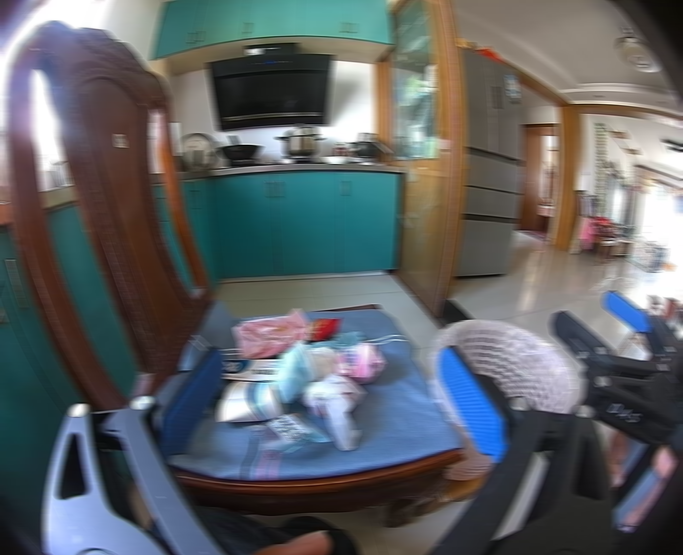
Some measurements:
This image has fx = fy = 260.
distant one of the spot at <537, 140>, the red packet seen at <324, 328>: the spot at <537, 140>
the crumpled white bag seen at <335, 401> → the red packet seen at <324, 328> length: 0.6 feet
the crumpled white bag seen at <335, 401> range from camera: 1.0 feet
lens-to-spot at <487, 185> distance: 5.3 feet
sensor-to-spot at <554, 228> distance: 9.8 feet
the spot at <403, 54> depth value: 4.4 feet
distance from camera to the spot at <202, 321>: 1.6 feet
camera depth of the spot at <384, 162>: 6.3 feet
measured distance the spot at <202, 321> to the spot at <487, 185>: 6.4 feet
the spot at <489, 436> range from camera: 0.2 feet
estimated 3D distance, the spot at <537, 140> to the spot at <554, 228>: 5.9 feet
